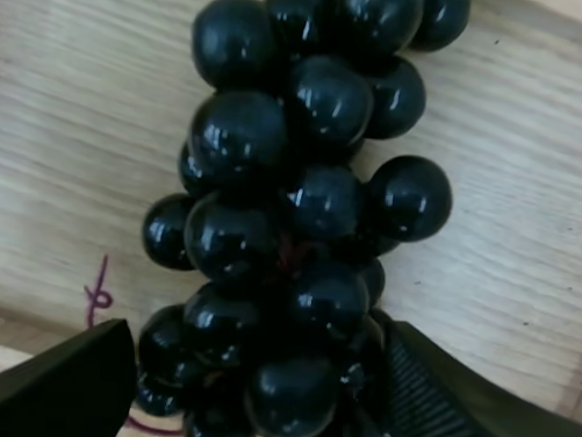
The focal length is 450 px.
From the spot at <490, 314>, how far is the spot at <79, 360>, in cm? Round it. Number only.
13
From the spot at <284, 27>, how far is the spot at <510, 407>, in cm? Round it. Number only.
9
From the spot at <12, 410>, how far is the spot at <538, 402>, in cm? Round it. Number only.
16
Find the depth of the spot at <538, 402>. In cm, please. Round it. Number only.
16
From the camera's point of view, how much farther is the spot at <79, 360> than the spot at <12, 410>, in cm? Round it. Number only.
2
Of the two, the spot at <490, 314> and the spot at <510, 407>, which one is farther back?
spot at <490, 314>
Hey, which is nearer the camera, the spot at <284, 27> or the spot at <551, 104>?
spot at <284, 27>
